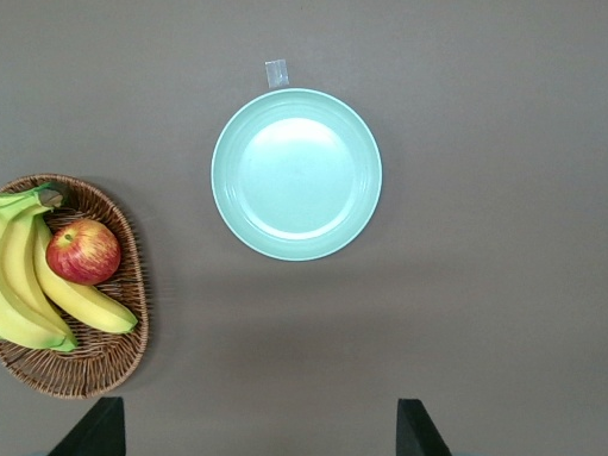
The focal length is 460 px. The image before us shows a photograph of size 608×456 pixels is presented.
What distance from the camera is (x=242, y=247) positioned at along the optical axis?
1.868 ft

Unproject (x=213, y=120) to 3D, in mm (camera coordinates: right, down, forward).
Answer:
(-108, -128, 550)

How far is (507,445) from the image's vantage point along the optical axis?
60.1 cm

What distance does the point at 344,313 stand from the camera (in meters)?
0.579

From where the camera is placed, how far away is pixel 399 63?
1.768 feet

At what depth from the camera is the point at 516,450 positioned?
60.1 centimetres

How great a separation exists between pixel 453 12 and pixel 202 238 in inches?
15.57

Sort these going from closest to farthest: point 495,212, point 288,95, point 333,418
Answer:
point 288,95
point 495,212
point 333,418

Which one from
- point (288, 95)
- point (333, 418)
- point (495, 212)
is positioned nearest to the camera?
point (288, 95)

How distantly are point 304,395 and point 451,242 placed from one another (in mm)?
270

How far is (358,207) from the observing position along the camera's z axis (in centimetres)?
54.7

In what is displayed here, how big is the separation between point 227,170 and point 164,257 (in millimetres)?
138

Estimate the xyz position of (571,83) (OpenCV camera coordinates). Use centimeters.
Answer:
(30.9, -16.7, 54.0)

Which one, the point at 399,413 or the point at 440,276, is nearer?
the point at 399,413

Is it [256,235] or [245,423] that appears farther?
[245,423]

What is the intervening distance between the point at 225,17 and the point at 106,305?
0.367 metres

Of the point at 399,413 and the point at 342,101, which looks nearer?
the point at 399,413

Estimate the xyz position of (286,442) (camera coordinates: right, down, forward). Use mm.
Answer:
(-24, 283, 603)

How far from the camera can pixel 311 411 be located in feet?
1.959

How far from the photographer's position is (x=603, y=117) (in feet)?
1.785

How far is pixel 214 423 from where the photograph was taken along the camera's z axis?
1.971 ft

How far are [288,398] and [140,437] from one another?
0.207m

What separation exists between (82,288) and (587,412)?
649 millimetres
